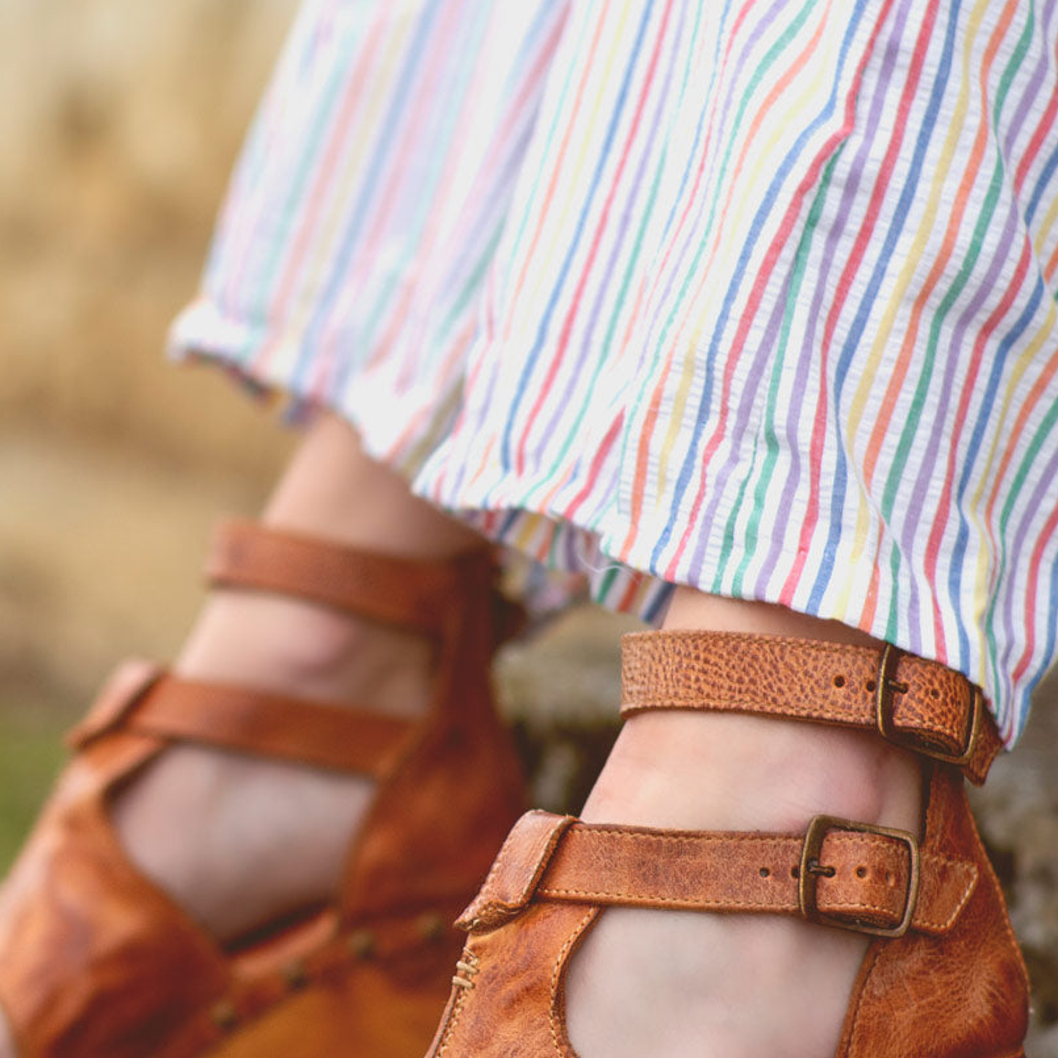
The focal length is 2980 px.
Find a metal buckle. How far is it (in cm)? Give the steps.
Pixel: (908, 735)
Edges: (875, 682), (971, 753)
Span in pixels = √((971 - 875)² + (753 - 682)²) = 119 px
Real span ≈ 2.8 cm
Distance from the camera = focal length · real span / span in pixels = 2980 · 2.8 / 119 = 70.1 cm
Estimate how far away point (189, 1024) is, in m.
0.888
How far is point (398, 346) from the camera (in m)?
0.886
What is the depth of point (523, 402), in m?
0.748
